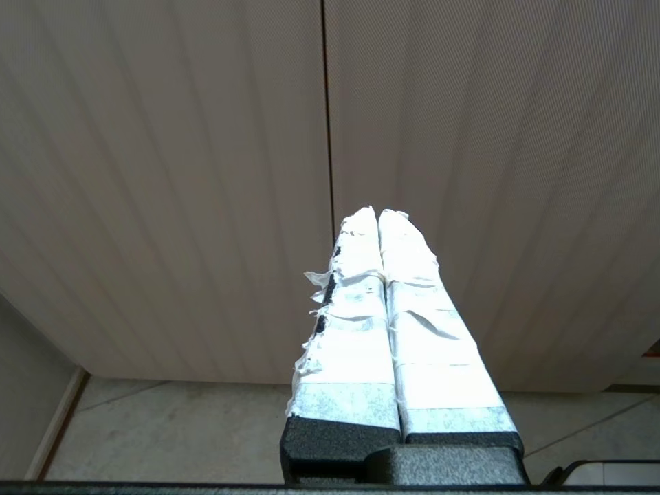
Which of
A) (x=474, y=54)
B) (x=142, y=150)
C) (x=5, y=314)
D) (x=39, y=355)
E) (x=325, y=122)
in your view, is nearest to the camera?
(x=474, y=54)

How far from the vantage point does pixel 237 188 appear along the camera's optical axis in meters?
0.404

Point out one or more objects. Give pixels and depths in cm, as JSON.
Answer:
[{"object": "tiled floor", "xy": [188, 434], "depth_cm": 73.8}]

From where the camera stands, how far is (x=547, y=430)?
0.711 m

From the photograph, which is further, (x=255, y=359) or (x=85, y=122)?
(x=255, y=359)

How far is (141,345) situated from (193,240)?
27.6cm

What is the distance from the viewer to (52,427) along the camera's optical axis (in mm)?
726

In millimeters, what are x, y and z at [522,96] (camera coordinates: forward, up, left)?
(319, 107, -137)

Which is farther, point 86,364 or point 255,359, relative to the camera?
point 86,364

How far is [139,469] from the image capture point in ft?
2.333

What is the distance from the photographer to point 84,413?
0.770 metres

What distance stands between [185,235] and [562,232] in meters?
0.367

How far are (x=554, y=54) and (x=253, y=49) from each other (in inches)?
7.85

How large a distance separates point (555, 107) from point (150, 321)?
0.525 meters

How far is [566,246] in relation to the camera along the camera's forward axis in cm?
43.6

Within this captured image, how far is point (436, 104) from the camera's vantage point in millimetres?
328

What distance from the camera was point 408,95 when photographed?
1.061ft

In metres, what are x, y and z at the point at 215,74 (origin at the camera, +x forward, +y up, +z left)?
(0.322, 0.122, 0.080)
